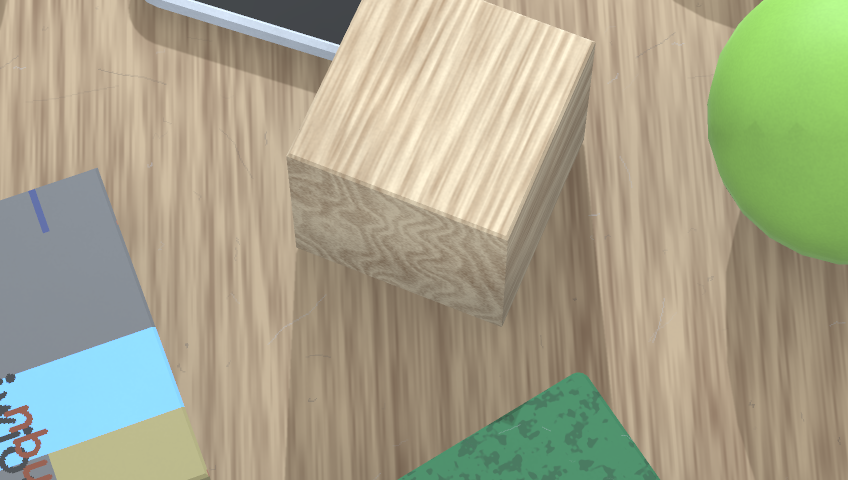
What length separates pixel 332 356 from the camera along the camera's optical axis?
706mm

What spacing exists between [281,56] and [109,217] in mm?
78

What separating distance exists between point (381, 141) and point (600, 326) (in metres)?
0.084

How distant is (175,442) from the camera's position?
2.184ft

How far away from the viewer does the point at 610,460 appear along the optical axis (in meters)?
0.658

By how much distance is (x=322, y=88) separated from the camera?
0.672 metres

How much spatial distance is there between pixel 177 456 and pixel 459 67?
0.381ft

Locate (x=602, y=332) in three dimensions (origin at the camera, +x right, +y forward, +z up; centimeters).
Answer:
(4.6, 70.9, -2.4)

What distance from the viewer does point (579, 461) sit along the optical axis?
65.8 cm

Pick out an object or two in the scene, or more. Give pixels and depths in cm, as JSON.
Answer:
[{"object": "cube", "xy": [440, 148], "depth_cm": 66.6}]

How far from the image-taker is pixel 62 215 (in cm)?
68.9

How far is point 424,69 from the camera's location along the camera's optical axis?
0.674 m

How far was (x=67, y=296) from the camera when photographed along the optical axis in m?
0.681

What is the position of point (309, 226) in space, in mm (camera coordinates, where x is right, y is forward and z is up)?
(-29, 701, 3)

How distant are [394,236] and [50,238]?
8.5 centimetres
